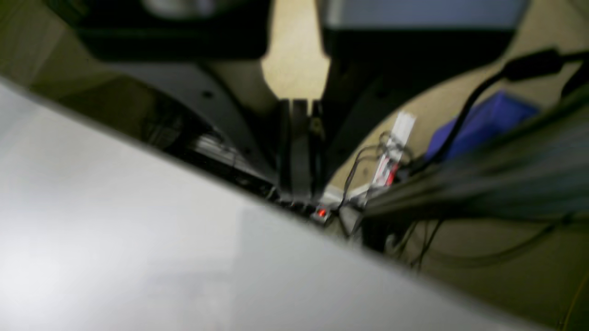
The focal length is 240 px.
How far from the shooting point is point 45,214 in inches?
7.02

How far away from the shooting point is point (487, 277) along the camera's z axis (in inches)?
31.94

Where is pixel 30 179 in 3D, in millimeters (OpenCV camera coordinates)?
(-199, 11, 184)

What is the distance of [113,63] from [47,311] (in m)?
0.217

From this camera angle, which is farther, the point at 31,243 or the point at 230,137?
the point at 31,243

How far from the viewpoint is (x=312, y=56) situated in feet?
3.258

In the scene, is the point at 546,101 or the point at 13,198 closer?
the point at 13,198

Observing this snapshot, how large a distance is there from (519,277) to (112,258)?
1.111m

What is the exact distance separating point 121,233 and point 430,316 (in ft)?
0.684

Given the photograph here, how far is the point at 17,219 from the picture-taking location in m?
0.178

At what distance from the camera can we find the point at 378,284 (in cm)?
15.9

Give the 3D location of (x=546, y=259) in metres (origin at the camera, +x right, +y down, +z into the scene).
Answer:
(0.842, 0.314, 0.809)

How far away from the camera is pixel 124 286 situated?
0.165m

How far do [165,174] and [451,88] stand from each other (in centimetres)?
105.3

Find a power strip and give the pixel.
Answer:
(321, 212)

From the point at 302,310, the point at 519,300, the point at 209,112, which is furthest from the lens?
the point at 519,300

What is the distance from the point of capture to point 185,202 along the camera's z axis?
17.5cm

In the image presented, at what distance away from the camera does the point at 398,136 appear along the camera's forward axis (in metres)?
0.892
